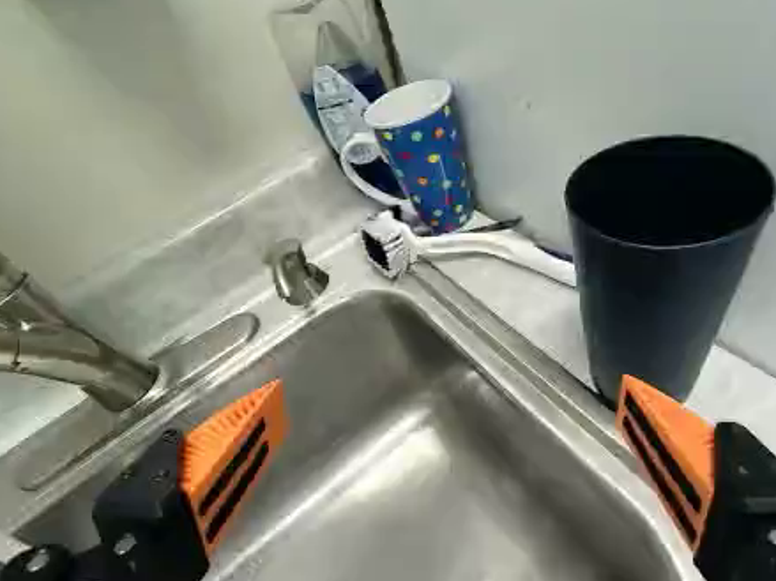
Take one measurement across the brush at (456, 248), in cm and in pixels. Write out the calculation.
True size ≈ 19.5 cm
Opposite edges: (362, 244), (547, 253)
Apparent size = √((547 − 362)² + (253 − 244)²) = 185 px
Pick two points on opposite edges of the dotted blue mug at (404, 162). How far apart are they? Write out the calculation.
True size ≈ 12.5 cm
Opposite edges: (391, 90), (413, 211)
Apparent size = √((413 − 391)² + (211 − 90)²) = 123 px
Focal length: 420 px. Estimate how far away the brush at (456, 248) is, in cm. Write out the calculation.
Distance from the camera = focal length × true size / apparent size = 420 × 19.5 / 185 = 44.3 cm
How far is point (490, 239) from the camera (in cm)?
42.5
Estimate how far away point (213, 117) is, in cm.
44.8
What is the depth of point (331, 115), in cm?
44.8
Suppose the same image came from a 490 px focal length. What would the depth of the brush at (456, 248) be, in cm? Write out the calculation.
Distance from the camera = focal length × true size / apparent size = 490 × 19.5 / 185 = 51.6 cm
